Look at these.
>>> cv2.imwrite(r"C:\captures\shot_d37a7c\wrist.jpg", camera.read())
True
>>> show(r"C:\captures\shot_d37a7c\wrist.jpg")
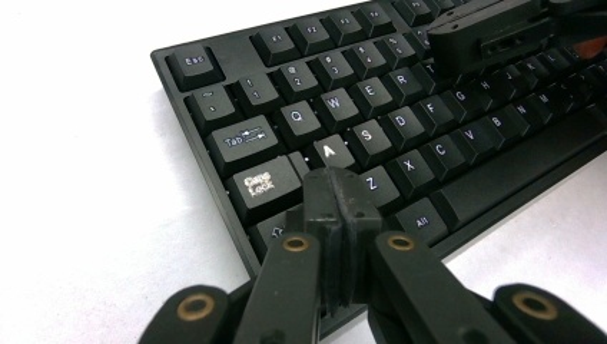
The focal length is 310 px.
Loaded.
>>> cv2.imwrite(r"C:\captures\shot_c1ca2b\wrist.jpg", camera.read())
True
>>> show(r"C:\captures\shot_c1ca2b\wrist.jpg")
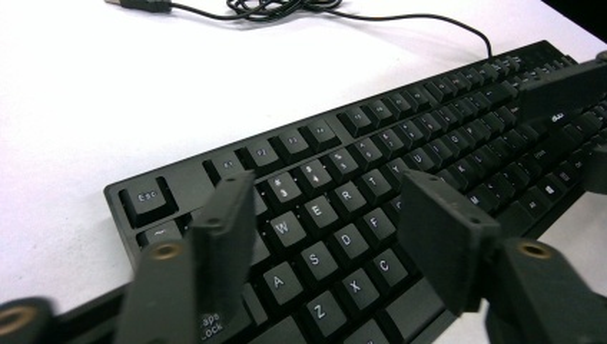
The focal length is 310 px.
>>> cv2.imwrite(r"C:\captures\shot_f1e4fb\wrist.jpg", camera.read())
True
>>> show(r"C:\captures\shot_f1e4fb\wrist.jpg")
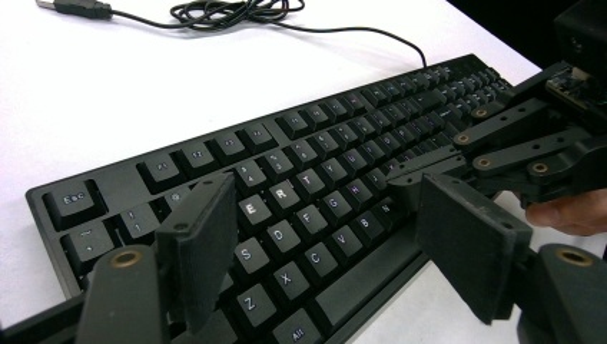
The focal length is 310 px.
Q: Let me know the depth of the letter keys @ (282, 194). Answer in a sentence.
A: From where the picture was taken, the letter keys @ (282, 194) are about 0.165 meters away.
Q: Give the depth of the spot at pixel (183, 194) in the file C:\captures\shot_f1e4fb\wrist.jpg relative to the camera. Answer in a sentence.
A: The spot at pixel (183, 194) in the file C:\captures\shot_f1e4fb\wrist.jpg sits 0.148 meters from the camera.
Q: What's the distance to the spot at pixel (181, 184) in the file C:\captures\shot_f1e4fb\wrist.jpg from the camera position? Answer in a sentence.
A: By my estimate, the spot at pixel (181, 184) in the file C:\captures\shot_f1e4fb\wrist.jpg is 0.156 meters from the camera.
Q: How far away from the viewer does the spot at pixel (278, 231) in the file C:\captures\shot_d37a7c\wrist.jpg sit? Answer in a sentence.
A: By my estimate, the spot at pixel (278, 231) in the file C:\captures\shot_d37a7c\wrist.jpg is 0.101 meters from the camera.
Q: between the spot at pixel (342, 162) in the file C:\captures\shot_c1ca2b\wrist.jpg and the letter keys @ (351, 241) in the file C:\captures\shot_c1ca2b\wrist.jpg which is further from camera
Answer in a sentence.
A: Of the spot at pixel (342, 162) in the file C:\captures\shot_c1ca2b\wrist.jpg and the letter keys @ (351, 241) in the file C:\captures\shot_c1ca2b\wrist.jpg, the one with the larger depth is the spot at pixel (342, 162) in the file C:\captures\shot_c1ca2b\wrist.jpg.
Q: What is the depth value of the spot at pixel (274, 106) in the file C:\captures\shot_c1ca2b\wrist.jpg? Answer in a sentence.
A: Along the camera's viewing axis, the spot at pixel (274, 106) in the file C:\captures\shot_c1ca2b\wrist.jpg is 0.210 meters out.
